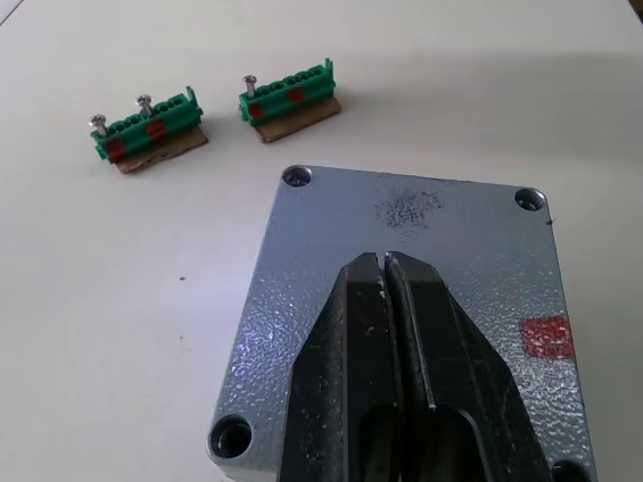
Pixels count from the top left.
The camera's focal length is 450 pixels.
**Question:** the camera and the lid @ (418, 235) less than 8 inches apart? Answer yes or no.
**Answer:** Yes.

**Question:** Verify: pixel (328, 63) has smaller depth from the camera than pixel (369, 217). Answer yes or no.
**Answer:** No.

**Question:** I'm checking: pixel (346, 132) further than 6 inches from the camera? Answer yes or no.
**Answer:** Yes.

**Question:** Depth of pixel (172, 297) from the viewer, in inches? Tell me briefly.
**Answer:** From the lens, pixel (172, 297) is about 6.6 inches away.

